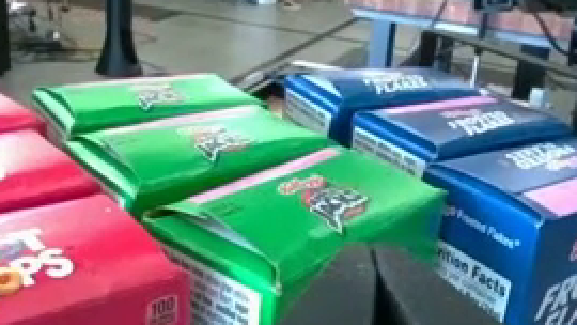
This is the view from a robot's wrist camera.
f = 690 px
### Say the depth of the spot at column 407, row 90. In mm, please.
Roughly 263 millimetres from the viewpoint.

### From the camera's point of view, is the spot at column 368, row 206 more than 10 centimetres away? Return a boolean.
True

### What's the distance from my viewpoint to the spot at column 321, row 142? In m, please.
Around 0.210 metres.

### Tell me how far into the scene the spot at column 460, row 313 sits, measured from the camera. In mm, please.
The spot at column 460, row 313 sits about 79 millimetres away.

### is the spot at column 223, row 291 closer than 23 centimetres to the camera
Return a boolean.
True

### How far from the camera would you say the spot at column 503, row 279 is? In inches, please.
About 7.2 inches from the camera.

